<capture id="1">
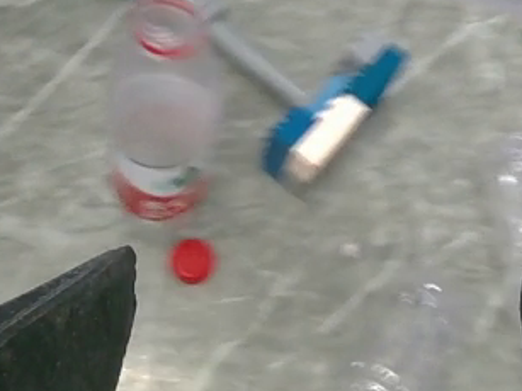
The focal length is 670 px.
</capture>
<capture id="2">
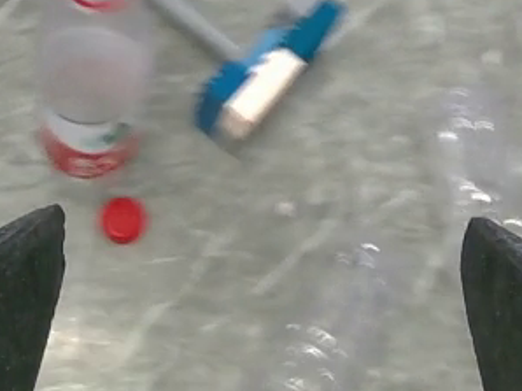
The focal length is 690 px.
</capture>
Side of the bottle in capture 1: left.
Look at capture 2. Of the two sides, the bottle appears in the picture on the left.
